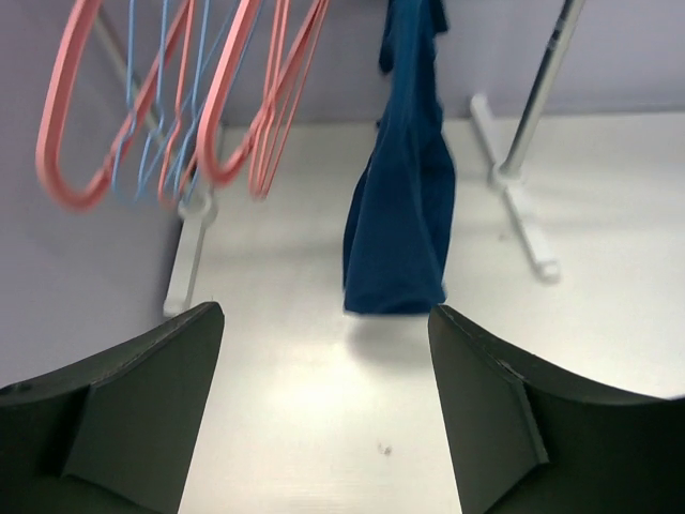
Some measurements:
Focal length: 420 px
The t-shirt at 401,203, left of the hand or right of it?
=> right
